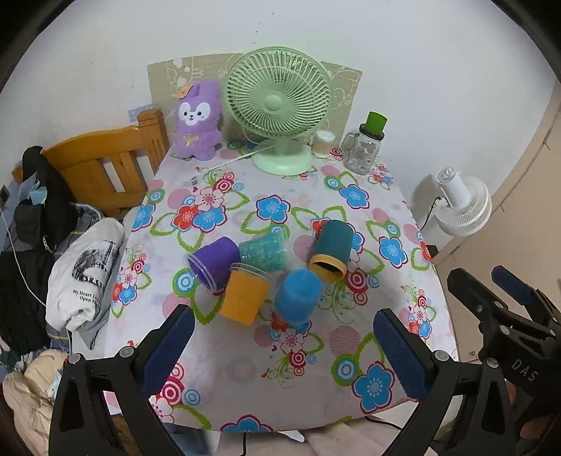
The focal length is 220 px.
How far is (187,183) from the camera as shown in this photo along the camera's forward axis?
48.8cm

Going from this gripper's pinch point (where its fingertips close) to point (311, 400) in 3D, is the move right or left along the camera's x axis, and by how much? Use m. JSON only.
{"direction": "right", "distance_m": 0.046}

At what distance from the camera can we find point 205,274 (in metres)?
0.304

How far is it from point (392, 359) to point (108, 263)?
660 mm

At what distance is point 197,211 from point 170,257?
0.402 feet

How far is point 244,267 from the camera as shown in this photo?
0.312 m

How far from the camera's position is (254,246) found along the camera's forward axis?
0.346 meters

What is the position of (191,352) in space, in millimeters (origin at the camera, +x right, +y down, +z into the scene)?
(-145, 173, 291)

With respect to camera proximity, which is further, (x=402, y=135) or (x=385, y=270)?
(x=402, y=135)

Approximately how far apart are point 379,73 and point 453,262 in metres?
1.329

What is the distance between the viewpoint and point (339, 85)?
0.474 m

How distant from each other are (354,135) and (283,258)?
0.426m

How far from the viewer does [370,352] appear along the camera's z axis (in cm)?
32.1

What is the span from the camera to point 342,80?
461mm

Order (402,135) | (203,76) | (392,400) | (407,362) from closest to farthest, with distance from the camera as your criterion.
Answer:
(407,362), (392,400), (203,76), (402,135)

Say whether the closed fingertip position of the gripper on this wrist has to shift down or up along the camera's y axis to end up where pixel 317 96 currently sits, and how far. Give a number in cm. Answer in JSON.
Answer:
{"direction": "up", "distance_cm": 30.4}

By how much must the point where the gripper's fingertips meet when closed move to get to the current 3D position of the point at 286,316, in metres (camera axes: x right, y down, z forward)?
(0.007, 0.076, 0.190)

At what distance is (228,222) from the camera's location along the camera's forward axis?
0.438 m

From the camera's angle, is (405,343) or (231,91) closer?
(405,343)

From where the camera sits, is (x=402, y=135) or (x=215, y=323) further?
(x=402, y=135)

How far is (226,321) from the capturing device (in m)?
0.330

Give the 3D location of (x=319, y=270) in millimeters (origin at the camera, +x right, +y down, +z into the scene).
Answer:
(68, 49, 392)

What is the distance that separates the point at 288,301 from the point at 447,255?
1.488m

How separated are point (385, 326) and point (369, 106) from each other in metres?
0.676

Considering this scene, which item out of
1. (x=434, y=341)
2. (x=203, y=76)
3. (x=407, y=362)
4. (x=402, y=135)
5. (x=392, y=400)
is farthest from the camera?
(x=402, y=135)

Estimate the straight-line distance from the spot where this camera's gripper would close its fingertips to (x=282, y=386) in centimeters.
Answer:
23.8

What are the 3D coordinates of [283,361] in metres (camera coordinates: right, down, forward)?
(0.002, 0.184, 0.305)
